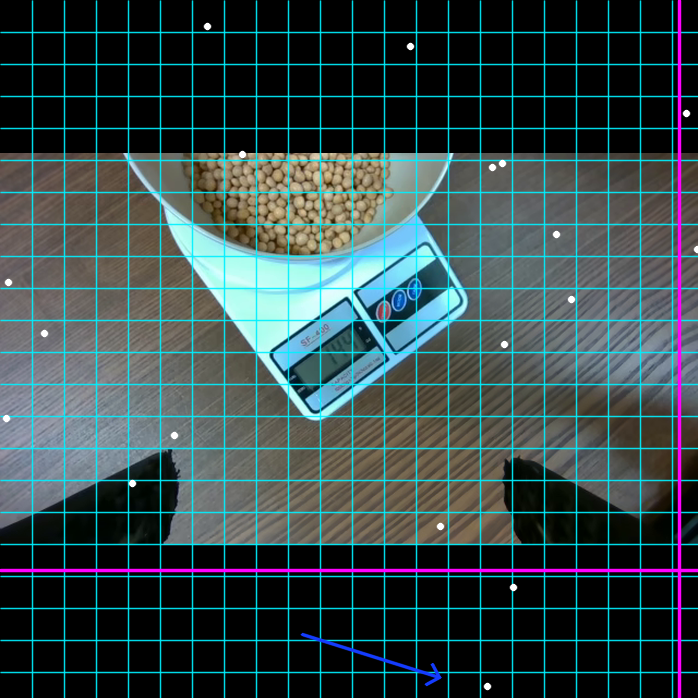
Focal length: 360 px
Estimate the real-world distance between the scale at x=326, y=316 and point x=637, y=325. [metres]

0.276

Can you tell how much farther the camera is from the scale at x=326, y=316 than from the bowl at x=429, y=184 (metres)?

0.057

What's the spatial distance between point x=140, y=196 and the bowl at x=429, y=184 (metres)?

0.204

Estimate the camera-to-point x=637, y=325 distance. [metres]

0.308

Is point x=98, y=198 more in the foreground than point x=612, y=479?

Yes

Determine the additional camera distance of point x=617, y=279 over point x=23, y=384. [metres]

0.068

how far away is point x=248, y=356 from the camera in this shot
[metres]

0.260

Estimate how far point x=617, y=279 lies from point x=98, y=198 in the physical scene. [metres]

0.419

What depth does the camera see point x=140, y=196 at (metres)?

0.252

